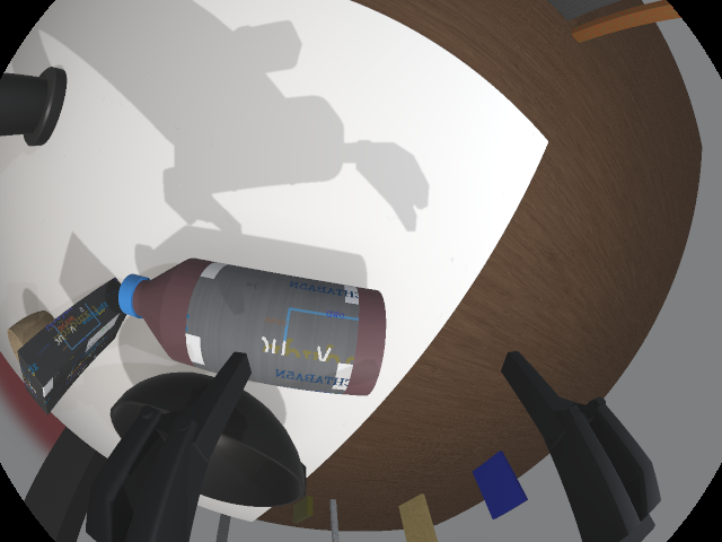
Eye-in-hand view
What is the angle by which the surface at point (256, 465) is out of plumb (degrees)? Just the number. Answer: 32
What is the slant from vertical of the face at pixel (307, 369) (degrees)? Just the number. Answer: 86
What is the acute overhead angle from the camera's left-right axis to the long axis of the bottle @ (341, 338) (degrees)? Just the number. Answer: 13
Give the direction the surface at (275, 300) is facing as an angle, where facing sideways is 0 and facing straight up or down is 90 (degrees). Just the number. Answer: 30
